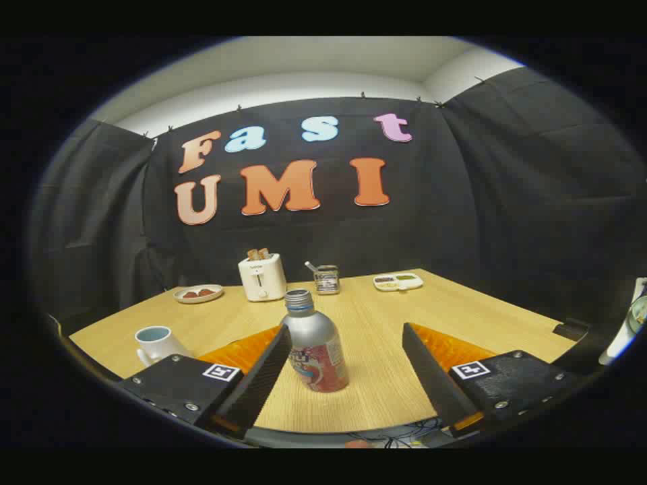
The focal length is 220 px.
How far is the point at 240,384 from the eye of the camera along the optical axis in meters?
0.067

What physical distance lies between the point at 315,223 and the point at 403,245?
0.400 metres

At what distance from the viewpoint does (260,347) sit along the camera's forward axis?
0.364ft

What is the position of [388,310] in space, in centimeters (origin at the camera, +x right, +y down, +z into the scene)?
(15.9, 19.4, 49.8)

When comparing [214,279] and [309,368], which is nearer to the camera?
[309,368]

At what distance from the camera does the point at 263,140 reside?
93.4 cm

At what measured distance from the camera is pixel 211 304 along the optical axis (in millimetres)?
674

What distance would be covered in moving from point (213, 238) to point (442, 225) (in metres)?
1.092

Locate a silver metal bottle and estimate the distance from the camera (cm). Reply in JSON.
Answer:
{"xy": [316, 343], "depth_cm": 20.5}

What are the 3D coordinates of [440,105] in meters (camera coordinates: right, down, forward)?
(0.649, -0.922, 0.858)

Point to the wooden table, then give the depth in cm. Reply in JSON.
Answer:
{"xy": [375, 397], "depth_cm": 19.8}

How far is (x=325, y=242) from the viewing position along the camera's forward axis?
3.096ft

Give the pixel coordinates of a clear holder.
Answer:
[326,279]

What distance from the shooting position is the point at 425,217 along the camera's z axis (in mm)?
893

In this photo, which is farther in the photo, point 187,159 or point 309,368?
point 187,159

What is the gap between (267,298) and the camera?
2.250 feet

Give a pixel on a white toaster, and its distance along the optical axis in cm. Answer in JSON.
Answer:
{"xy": [261, 277], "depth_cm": 68.4}

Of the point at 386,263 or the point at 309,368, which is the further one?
the point at 386,263

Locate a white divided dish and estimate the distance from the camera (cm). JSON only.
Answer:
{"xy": [397, 282], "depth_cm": 66.1}

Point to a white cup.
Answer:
(156,341)

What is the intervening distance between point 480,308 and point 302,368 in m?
0.418

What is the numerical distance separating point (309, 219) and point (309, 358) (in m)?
0.787

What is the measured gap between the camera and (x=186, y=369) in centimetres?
6.5
